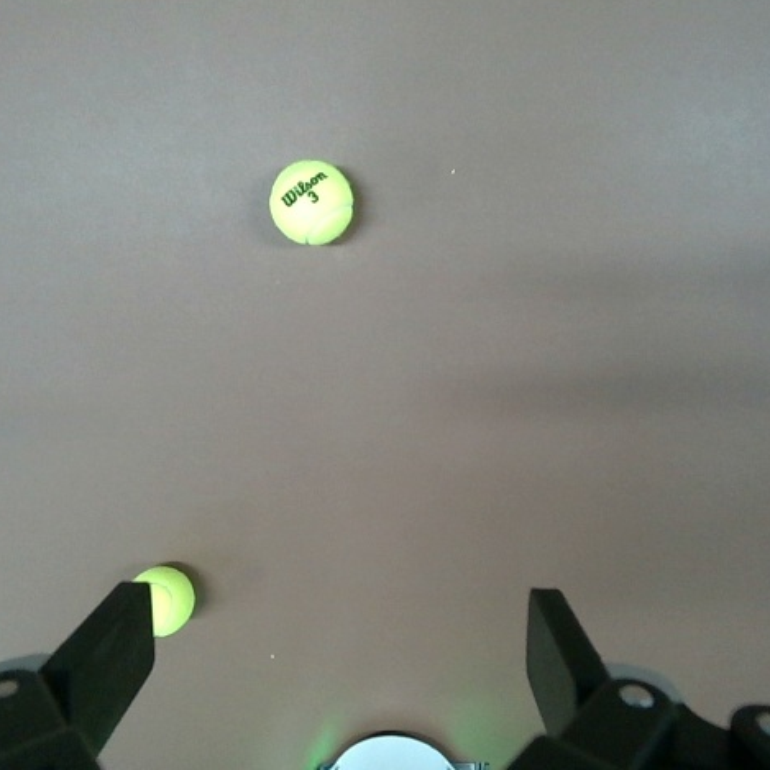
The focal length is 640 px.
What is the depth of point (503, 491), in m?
0.63
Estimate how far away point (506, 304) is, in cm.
58.1
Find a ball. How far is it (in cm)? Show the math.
Pixel: (312, 199)
Edge pixels: (311, 160), (311, 243)
Apparent size = 243 - 160 = 83 px
Actual size: about 6.7 cm
Distance = focal length * actual size / apparent size = 640 * 6.7 / 83 = 51.7 cm
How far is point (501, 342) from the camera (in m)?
0.59
